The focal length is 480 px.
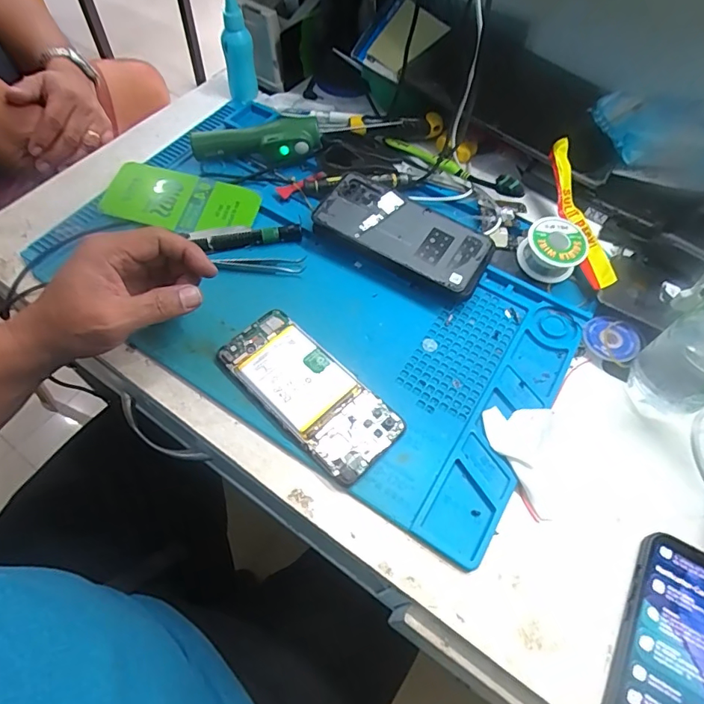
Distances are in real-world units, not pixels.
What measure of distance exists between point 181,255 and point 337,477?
209mm

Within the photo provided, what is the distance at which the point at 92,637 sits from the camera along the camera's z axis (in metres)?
0.31

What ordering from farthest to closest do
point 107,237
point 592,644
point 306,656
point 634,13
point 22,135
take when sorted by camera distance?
point 22,135
point 634,13
point 306,656
point 107,237
point 592,644

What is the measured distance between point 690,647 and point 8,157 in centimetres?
83.9

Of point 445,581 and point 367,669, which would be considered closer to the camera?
point 445,581

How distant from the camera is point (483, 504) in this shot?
0.35 meters

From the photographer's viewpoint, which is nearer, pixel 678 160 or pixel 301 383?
pixel 301 383

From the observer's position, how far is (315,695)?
0.44 metres

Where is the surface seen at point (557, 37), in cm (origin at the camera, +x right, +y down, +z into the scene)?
(24.7, -37.8, 56.3)

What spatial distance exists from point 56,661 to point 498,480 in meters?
0.30

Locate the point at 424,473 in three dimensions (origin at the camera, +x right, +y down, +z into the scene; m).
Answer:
(0.054, 0.090, 0.359)

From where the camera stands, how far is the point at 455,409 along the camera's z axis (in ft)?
1.28

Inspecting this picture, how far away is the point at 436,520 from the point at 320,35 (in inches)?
21.68

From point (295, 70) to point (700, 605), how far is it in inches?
26.04

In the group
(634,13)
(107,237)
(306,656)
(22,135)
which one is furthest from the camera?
(22,135)

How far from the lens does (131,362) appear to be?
0.40 m

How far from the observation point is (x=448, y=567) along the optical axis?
0.33 meters

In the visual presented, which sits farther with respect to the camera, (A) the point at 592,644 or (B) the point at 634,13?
(B) the point at 634,13

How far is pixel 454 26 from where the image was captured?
563 millimetres

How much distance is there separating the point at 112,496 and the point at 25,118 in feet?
1.58

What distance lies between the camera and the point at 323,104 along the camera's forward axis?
0.59 m

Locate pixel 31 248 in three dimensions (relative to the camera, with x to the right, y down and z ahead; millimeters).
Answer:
(-318, -103, 465)

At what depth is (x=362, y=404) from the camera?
14.86 inches
